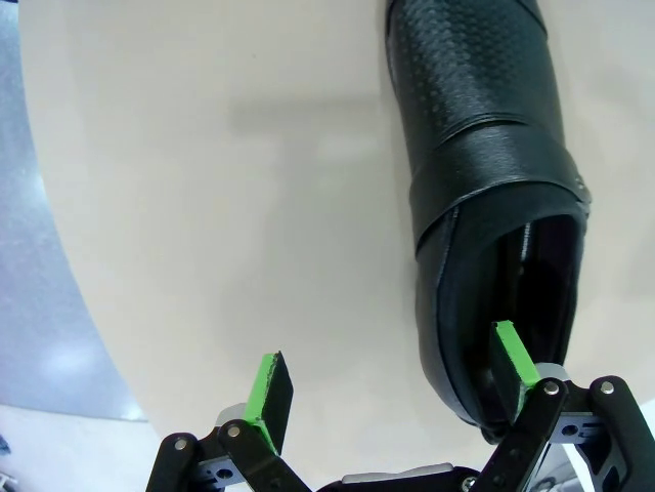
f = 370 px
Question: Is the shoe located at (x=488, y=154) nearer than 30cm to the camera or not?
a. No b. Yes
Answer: b

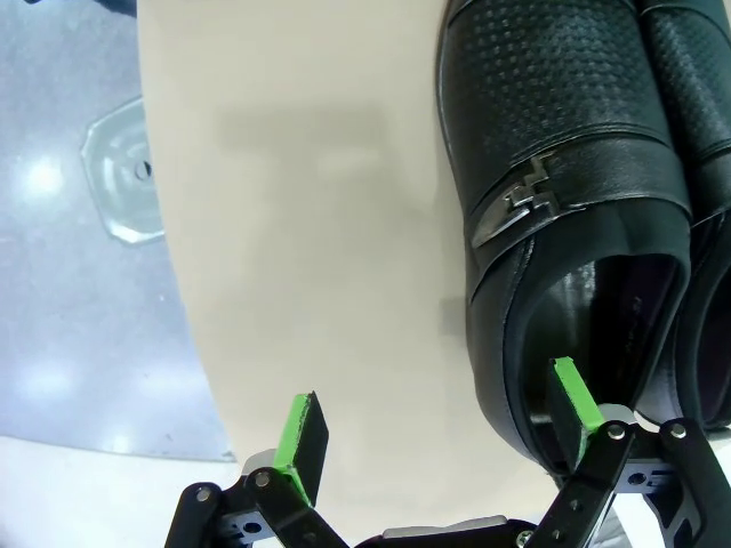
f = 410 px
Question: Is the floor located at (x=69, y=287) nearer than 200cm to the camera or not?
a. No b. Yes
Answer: b

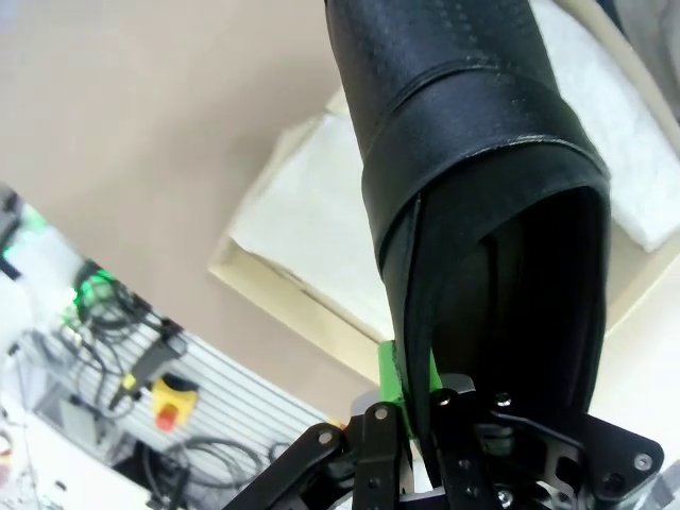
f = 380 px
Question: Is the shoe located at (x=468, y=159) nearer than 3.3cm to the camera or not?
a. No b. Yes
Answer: a

